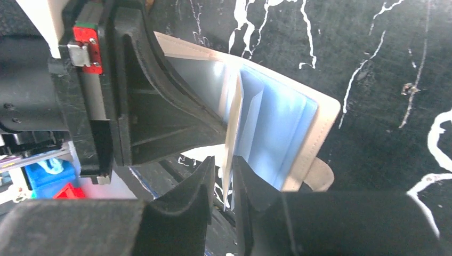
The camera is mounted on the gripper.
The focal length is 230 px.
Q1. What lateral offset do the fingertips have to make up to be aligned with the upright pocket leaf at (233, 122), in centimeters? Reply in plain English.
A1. The off-center distance of the upright pocket leaf at (233, 122) from the gripper centerline is 1.3 centimeters right.

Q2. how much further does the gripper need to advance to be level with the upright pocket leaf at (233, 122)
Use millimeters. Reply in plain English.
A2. The upright pocket leaf at (233, 122) lies ahead of the gripper tips, along the gripper axis, by 34 millimeters.

